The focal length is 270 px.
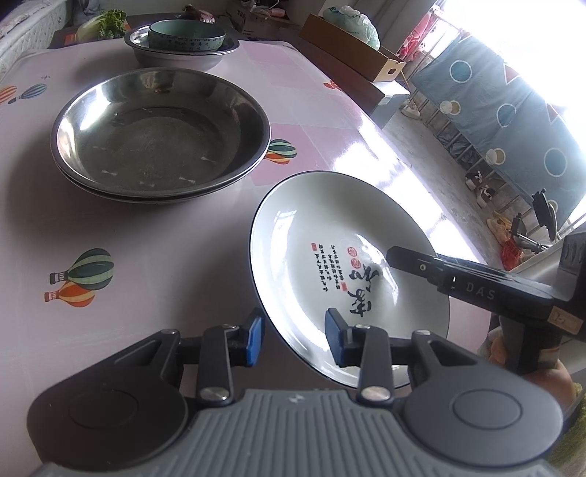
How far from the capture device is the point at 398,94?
94.2 centimetres

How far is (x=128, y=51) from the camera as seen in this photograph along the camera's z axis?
11.01 inches

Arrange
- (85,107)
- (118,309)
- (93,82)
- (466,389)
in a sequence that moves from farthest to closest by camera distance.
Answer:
(93,82) → (85,107) → (118,309) → (466,389)

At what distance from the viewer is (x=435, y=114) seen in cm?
203.6

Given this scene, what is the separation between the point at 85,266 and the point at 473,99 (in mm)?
2538

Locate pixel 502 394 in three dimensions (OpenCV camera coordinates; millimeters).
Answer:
(53, 37, 48)

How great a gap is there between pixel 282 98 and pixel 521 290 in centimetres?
35.7

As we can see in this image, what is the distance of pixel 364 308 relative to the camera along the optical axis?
0.657 ft

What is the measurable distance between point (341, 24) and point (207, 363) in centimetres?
122.4

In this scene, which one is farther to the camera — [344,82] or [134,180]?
[344,82]

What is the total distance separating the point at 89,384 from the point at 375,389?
0.078 metres

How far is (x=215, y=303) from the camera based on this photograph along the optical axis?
0.170 m

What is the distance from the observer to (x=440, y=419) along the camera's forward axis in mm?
46

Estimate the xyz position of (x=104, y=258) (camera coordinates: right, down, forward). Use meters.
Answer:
(-0.127, 0.006, 0.151)

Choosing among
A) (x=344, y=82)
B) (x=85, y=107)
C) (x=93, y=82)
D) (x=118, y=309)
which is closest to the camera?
(x=118, y=309)

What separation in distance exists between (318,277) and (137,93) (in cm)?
25.4

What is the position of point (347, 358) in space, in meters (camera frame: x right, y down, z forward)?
(0.021, 0.043, 0.101)

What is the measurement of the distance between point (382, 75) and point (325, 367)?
3.539 feet

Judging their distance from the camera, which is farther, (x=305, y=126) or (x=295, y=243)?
(x=305, y=126)

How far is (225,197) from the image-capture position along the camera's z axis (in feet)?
0.709

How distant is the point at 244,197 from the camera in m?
0.224

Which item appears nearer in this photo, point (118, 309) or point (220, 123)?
point (118, 309)

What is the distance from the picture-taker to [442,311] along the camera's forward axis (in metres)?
0.188
